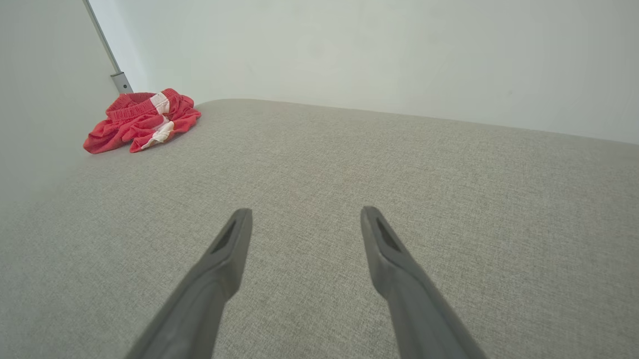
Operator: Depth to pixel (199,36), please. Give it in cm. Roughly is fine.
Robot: 79 cm.
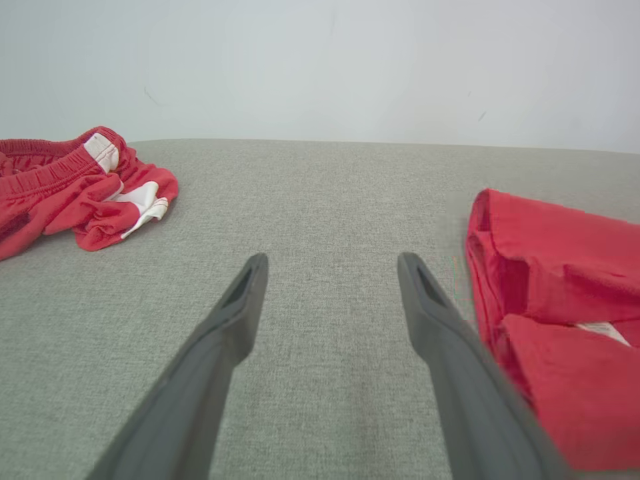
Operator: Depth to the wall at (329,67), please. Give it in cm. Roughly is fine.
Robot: 54 cm.
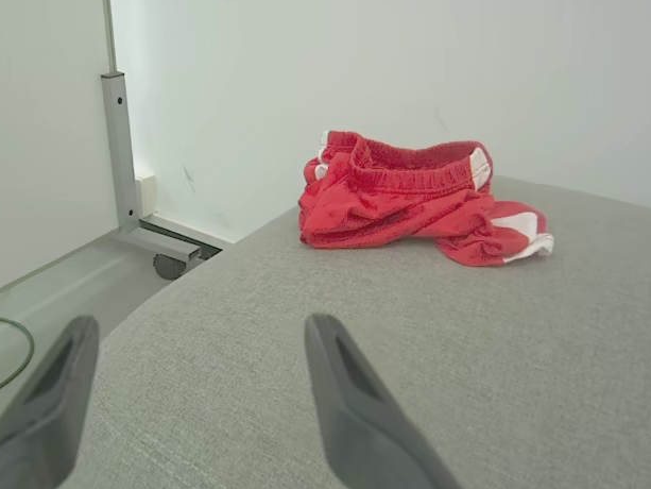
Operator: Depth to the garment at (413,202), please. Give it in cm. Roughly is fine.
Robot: 42 cm.
